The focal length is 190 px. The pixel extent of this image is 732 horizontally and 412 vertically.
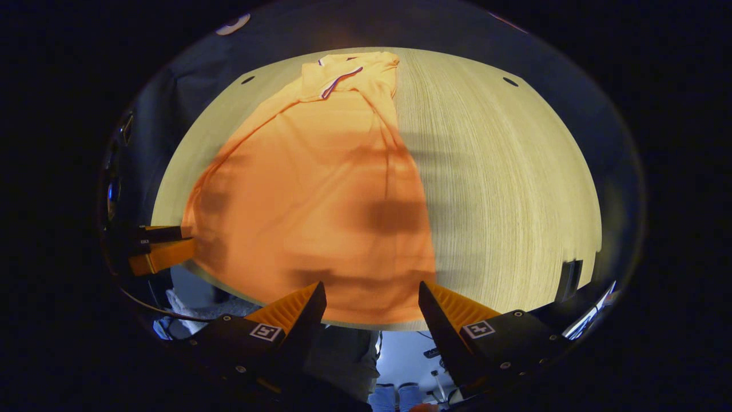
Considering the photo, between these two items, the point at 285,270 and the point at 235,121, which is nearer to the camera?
the point at 285,270

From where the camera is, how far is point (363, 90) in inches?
9.70

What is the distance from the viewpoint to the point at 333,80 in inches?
9.89

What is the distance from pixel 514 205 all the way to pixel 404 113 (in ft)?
0.707

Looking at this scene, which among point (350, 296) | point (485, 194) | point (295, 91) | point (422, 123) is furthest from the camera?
point (295, 91)

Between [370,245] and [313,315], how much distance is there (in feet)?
0.312

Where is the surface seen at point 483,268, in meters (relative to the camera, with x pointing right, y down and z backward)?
(0.127, 0.072, -0.162)

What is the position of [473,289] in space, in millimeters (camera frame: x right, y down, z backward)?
(115, 97, -157)

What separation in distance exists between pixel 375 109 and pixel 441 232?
209 mm

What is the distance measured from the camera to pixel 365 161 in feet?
0.686

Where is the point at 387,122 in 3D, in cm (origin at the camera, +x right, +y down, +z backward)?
(2.8, -13.7, -22.2)

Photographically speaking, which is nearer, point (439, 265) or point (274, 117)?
point (439, 265)

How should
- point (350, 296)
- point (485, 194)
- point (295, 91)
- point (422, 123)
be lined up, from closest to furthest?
point (350, 296), point (485, 194), point (422, 123), point (295, 91)

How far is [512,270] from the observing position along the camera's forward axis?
15.6 centimetres

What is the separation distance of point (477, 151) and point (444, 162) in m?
0.062

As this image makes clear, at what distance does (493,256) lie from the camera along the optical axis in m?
0.165

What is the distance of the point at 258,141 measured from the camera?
0.760 ft

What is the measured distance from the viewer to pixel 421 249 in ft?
0.576

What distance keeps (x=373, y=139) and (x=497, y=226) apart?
0.640 feet

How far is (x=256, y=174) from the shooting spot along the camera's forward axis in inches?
8.44

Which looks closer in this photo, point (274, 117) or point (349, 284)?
point (349, 284)

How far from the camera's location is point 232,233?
19.1 centimetres

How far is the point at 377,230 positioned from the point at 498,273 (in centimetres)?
15.3
